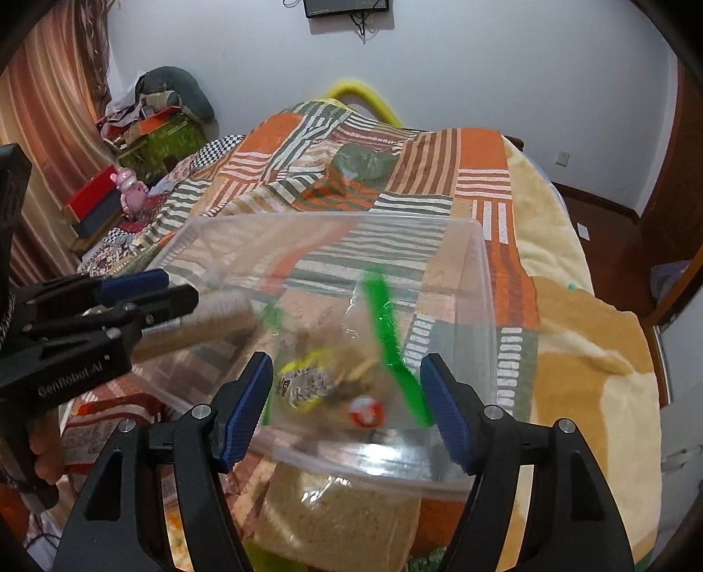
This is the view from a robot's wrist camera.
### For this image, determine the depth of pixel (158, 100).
Depth: 102.1cm.

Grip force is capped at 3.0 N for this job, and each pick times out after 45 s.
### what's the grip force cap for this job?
The grip force cap is 3.0 N.

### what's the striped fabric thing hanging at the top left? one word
Curtain

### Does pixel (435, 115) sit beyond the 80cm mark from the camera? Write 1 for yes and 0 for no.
1

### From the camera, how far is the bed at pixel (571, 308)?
Maybe 17.1cm.

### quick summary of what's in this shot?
A robot gripper is in front of a clear plastic bin with a clear, green-edged packet in it, on a bed with a striped patchwork cover, while another gripper on the left holds a tan cylindrical item.

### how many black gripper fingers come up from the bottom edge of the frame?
Two black gripper fingers come up from the bottom edge.

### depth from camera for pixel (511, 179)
That's 38.0cm.

